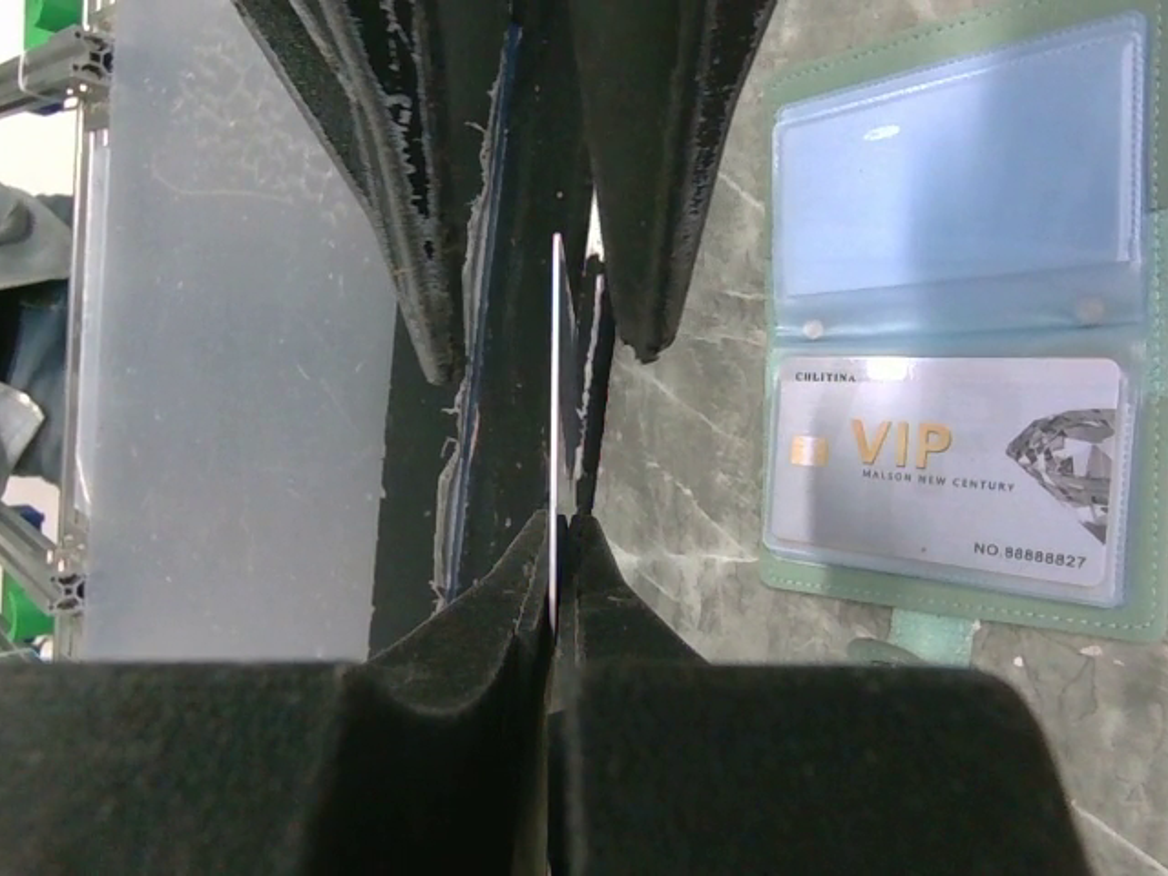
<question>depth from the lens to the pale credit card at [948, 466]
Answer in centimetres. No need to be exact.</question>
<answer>21</answer>
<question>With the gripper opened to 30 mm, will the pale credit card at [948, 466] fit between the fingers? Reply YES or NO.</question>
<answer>NO</answer>
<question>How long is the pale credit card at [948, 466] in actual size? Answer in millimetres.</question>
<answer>90</answer>
